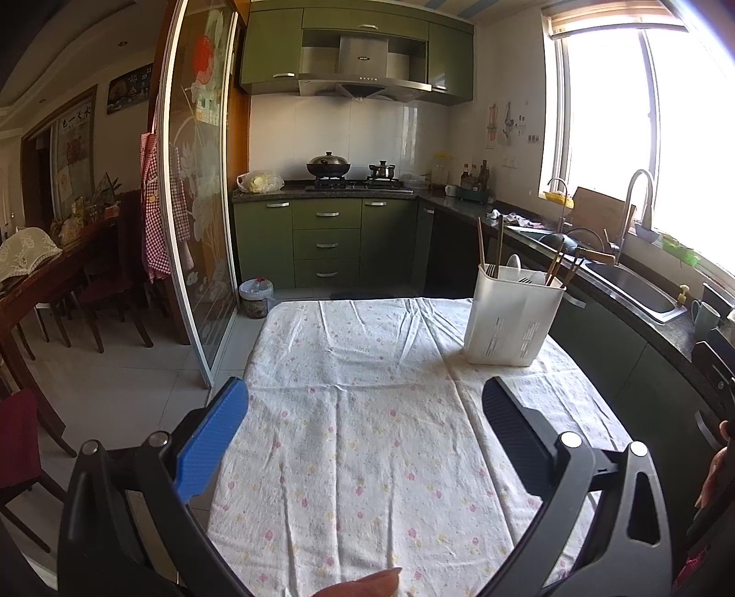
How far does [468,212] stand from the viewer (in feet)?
4.605

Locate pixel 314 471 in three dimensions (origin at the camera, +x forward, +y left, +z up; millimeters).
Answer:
(275, 56, -191)

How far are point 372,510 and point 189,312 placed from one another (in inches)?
44.99

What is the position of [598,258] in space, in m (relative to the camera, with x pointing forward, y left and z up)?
(0.776, -0.874, 0.163)

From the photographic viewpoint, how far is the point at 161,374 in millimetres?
1273

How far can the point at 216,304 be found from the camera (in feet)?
4.864

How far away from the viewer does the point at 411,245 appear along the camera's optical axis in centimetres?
208.2

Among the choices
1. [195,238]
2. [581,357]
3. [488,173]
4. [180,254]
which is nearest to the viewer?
[581,357]

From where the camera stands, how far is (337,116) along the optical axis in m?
1.982

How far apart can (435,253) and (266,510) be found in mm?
1666

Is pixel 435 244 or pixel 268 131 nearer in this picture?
pixel 435 244

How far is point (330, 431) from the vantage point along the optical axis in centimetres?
32.7

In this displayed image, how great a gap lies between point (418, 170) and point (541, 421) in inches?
102.51

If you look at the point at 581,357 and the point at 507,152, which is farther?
the point at 507,152

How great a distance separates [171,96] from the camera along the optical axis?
2.216ft

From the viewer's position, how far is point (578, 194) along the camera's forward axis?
3.622 ft

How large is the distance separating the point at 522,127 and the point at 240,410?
81.39 inches
